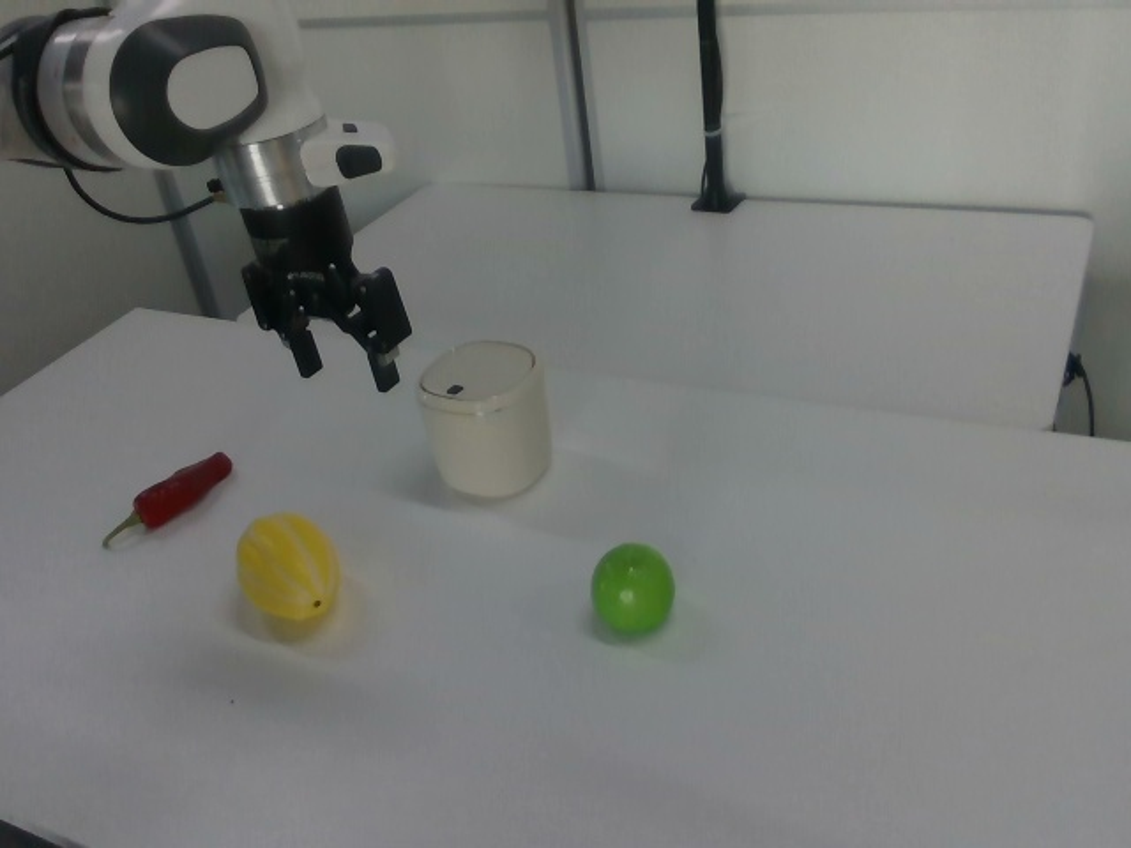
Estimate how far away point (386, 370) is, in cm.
85.8
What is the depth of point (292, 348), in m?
0.901
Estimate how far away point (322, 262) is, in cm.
80.9
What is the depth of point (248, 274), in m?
0.872
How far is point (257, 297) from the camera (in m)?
0.885
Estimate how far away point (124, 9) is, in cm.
67.0
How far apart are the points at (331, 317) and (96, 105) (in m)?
0.240
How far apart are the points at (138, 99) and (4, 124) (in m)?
0.117
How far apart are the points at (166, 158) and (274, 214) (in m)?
0.123
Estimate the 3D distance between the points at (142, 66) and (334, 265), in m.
0.211
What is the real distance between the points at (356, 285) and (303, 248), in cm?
4.9
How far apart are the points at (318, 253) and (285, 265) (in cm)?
2.7
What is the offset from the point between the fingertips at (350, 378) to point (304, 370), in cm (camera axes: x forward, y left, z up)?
1.1, 4.1, 0.8
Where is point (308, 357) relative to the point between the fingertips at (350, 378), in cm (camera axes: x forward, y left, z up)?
1.3, 3.9, 1.9
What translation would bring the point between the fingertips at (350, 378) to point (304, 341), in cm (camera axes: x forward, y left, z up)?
0.6, 4.0, 3.2
